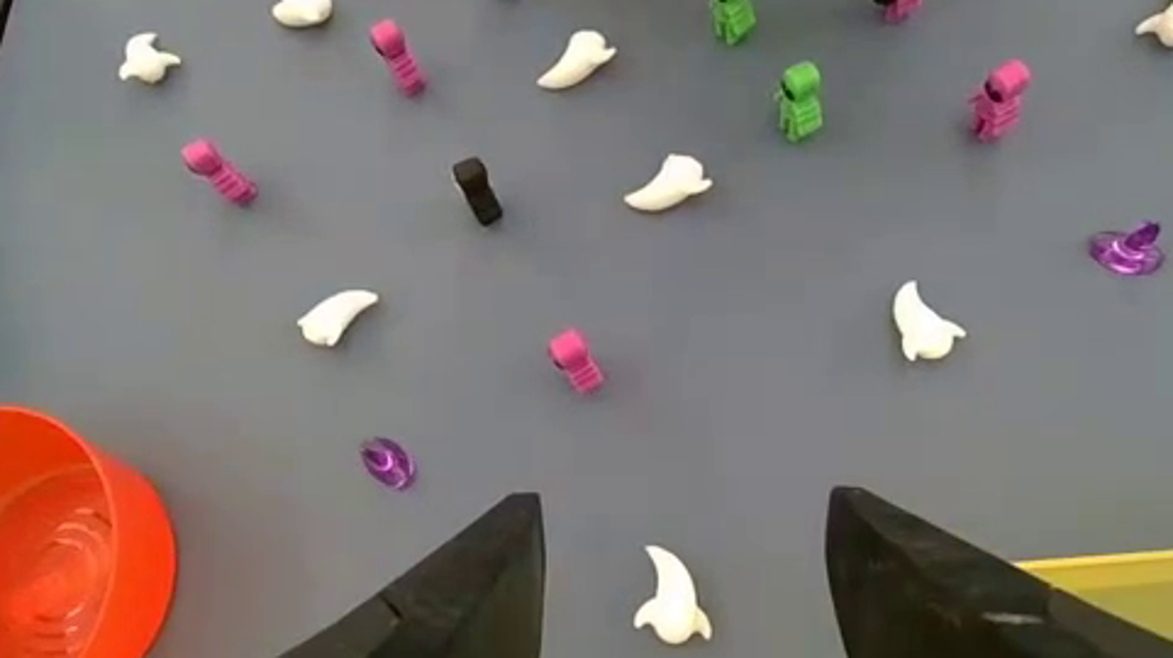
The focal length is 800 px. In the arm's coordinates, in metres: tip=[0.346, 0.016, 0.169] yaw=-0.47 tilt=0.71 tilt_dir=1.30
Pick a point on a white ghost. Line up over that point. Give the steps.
White ghost: at (671, 600)
Spot straight below the gripper: (721, 627)
Offset right in the picture ≈ -0.015 m
Offset up in the picture ≈ 0.008 m
Picture right, in the arm's axes = (cos(yaw), sin(yaw)) = (cos(-0.47), sin(-0.47)) = (0.892, -0.453)
Picture up, in the arm's axes = (-sin(yaw), cos(yaw)) = (0.453, 0.892)
Move = offset right · picture right + offset up · picture up = -0.015 · (0.892, -0.453) + 0.008 · (0.453, 0.892) = (-0.010, 0.014) m
Target = tip + move = (0.346, 0.016) + (-0.010, 0.014) = (0.336, 0.030) m
Length of the move = √((-0.010)² + 0.014²) = 0.017 m
Lined up to begin with (within 0.02 m)? 0.017 < 0.02, so yes
